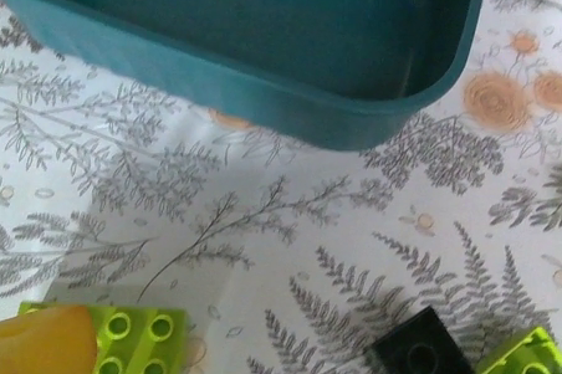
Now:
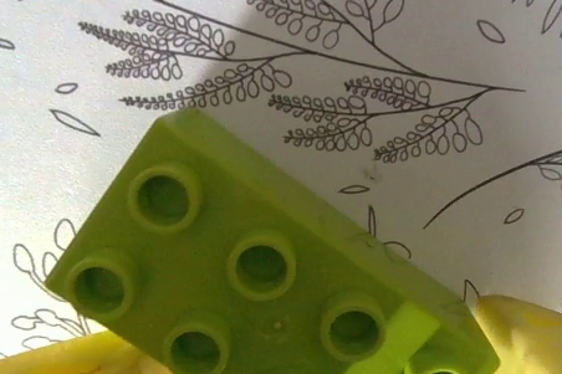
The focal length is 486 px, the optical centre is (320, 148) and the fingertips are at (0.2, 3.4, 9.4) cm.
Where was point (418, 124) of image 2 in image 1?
[122, 263]
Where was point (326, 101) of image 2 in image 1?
[82, 267]
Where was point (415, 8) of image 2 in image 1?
[110, 223]
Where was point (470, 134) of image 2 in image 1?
[144, 259]
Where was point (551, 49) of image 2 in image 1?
[165, 219]
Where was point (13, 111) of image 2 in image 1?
out of view
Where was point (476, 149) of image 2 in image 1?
[149, 264]
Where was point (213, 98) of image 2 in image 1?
[34, 282]
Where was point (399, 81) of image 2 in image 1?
[110, 250]
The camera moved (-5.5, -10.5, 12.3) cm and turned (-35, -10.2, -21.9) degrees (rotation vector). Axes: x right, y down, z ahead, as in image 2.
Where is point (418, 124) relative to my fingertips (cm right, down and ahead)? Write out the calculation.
In image 1: (122, 263)
Lens distortion: small
Without the rotation = (122, 263) rotated by (35, 10.2, 21.9) degrees = (235, -108)
Shift in y = -108 − 124 = -232 px
Pixels from centre = -108 − 148 = -256 px
Depth = (focal length × move down − pixels from centre × move ahead) / shift = (486 × (-10.5) − (-256) × 12.3) / (-232) = (-5103 − (-3148.8)) / (-232) = -1954.2 / (-232) = 8.4 cm
Right of the camera = (x − centre x) × depth / focal length = (418 − 320) × 8.4 / 486 = 1.7 cm
Down from the camera = (y − centre y) × depth / focal length = (124 − 148) × 8.4 / 486 = -0.4 cm
From the fingertips = (right, down, depth) − fingertips = (1.7, -0.4, 8.4) − (0.2, 3.4, 9.4) = (1.5, -3.8, -1.0) cm
Is that point where the fingertips would close? no
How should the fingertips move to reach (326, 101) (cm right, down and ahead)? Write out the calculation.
In image 1: (82, 267)
Lens distortion: small
Without the rotation = (82, 267) rotated by (35, 10.2, 21.9) degrees = (197, -119)
Shift in y = -119 − 101 = -220 px
Pixels from centre = -119 − 148 = -267 px
Depth = (focal length × move down − pixels from centre × move ahead) / shift = (486 × (-10.5) − (-267) × 12.3) / (-220) = (-5103 − (-3284.1)) / (-220) = -1818.9 / (-220) = 8.3 cm
Right of the camera = (x − centre x) × depth / focal length = (326 − 320) × 8.3 / 486 = 0.1 cm
Down from the camera = (y − centre y) × depth / focal length = (101 − 148) × 8.3 / 486 = -0.8 cm
From the fingertips = (right, down, depth) − fingertips = (0.1, -0.8, 8.3) − (0.2, 3.4, 9.4) = (-0.1, -4.2, -1.1) cm
Is that point where the fingertips would close? no
